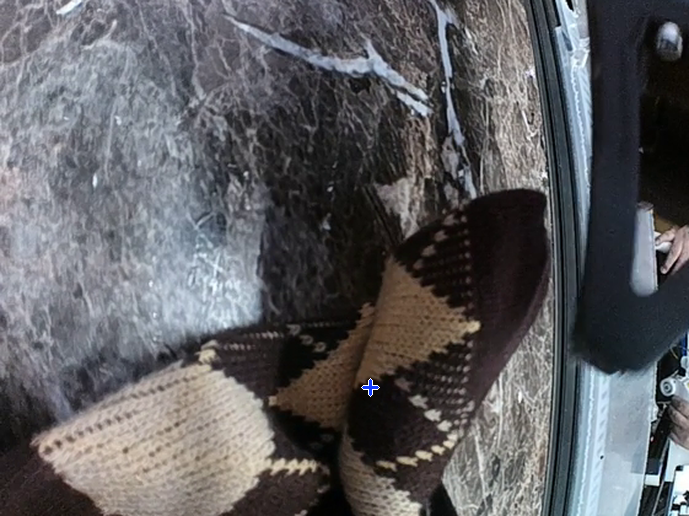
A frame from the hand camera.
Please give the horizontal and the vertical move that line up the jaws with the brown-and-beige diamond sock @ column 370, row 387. Left 0.5 cm, up 3.7 cm
